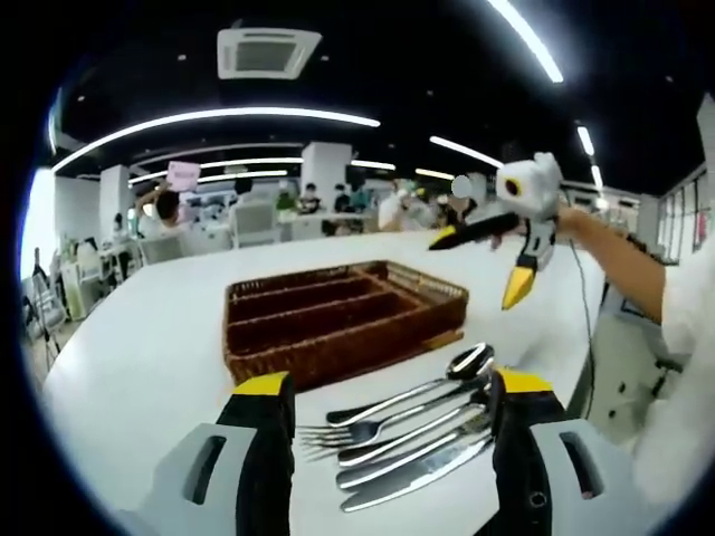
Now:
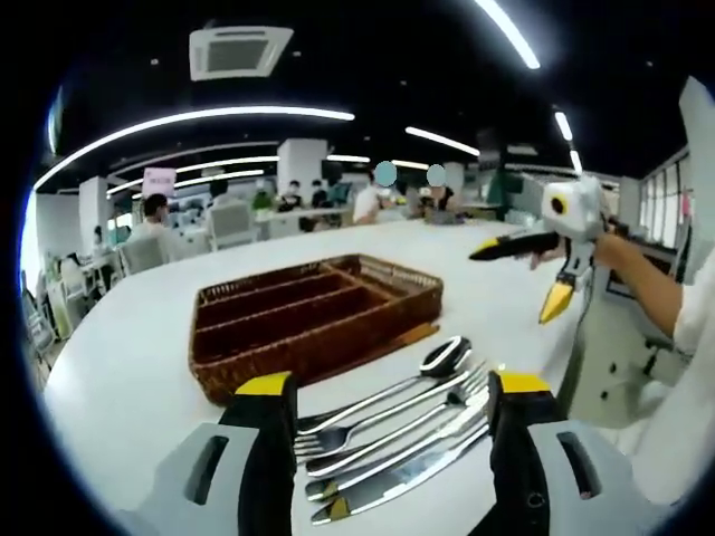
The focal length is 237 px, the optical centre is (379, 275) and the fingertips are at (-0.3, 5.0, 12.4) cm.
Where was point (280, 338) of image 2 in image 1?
[315, 336]
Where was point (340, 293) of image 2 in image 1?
[370, 297]
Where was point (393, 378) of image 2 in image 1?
[421, 378]
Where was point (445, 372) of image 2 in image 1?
[469, 375]
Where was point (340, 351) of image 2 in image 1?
[371, 351]
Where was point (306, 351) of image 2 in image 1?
[339, 349]
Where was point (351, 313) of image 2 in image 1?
[381, 316]
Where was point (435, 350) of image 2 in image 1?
[460, 355]
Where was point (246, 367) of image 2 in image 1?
[282, 361]
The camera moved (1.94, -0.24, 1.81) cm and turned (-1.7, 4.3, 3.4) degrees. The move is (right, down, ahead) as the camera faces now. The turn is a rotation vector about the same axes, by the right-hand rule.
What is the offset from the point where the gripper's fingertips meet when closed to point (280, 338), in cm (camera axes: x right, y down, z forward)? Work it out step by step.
Match in image 1: (315, 336)
Lens distortion: too large to triangulate
Depth by eye ≈ 28.5 cm
Right of the camera ≈ -12.9 cm
Down from the camera ≈ 8.4 cm
From the fingertips = (right, down, depth) − fingertips = (-12.9, 8.4, 28.5) − (-0.3, 5.0, 12.4) = (-12.6, 3.4, 16.1) cm
Would the fingertips close on that exact spot? no
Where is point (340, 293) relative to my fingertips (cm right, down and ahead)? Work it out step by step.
Match in image 1: (370, 297)
Lens distortion: too large to triangulate
Depth by eye ≈ 33.4 cm
Right of the camera = (x − centre x) × depth / focal length = (340 − 379) × 33.4 / 237 = -5.5 cm
Down from the camera = (y − centre y) × depth / focal length = (293 − 275) × 33.4 / 237 = 2.5 cm
From the fingertips = (right, down, depth) − fingertips = (-5.5, 2.5, 33.4) − (-0.3, 5.0, 12.4) = (-5.2, -2.5, 21.0) cm
Would the fingertips close on that exact spot? no
